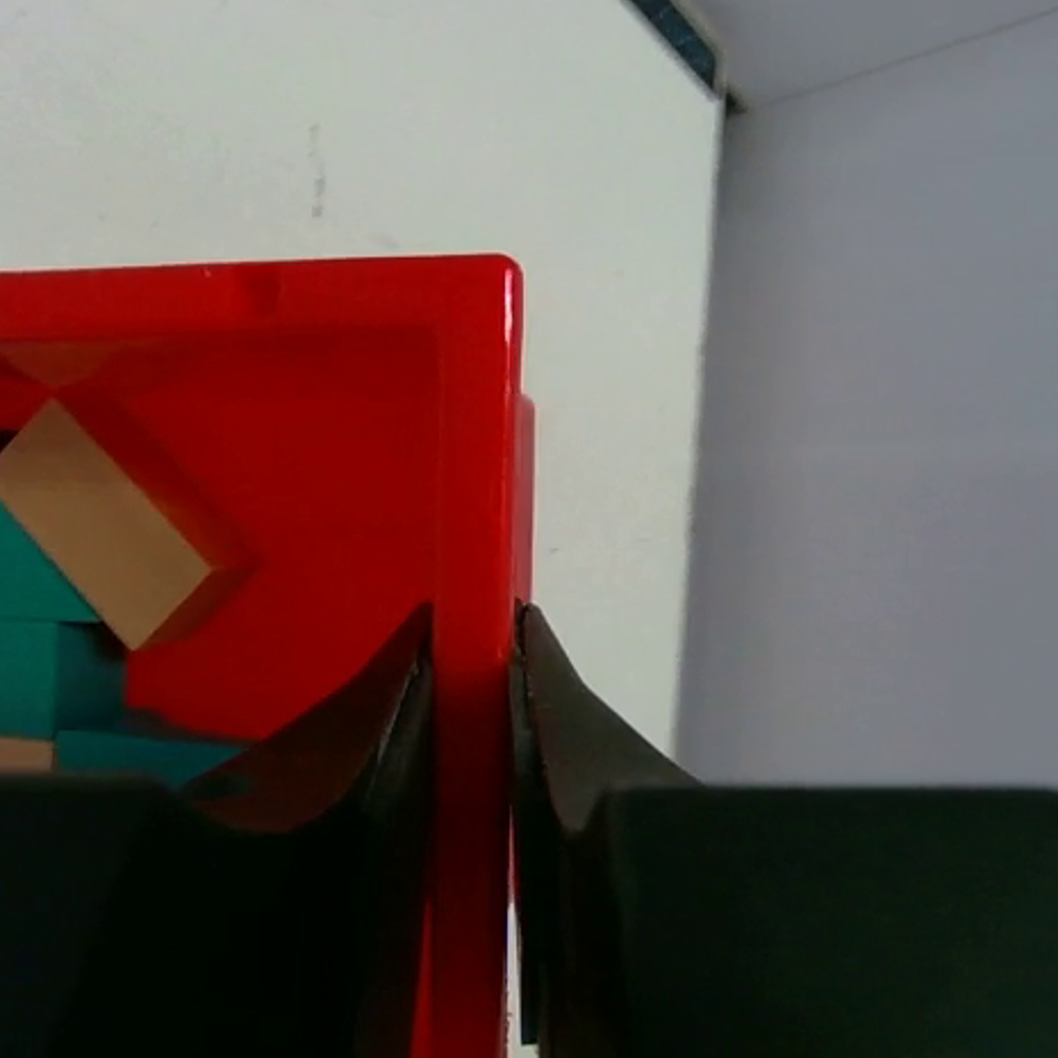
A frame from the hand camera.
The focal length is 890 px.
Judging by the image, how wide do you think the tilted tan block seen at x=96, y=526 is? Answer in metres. My estimate is 0.023 metres.
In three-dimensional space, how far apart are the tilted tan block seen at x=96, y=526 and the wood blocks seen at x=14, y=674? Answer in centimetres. Looks like 3.6 centimetres.
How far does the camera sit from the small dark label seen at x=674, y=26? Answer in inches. I'd estimate 20.2 inches.
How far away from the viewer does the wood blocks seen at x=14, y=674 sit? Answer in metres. Somewhere near 0.179 metres.
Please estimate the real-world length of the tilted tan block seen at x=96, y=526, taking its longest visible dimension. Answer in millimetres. It measures roughly 49 millimetres.
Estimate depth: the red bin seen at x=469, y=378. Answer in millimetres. Close to 116 millimetres.
